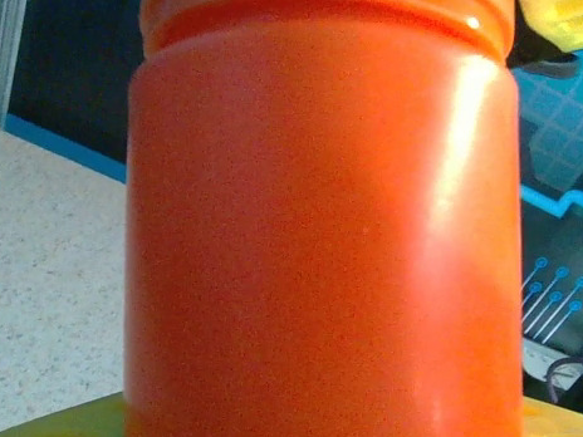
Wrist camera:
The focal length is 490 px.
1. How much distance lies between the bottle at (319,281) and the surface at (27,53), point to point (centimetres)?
74.4 cm.
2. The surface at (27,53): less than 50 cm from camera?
No.
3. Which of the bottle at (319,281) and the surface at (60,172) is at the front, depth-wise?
The bottle at (319,281).
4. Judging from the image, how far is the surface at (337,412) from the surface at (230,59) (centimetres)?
3.7 cm.
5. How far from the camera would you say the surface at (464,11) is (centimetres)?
5.3 cm.
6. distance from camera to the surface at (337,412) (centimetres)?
4.8 cm.
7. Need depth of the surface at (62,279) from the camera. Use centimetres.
46.7 cm.
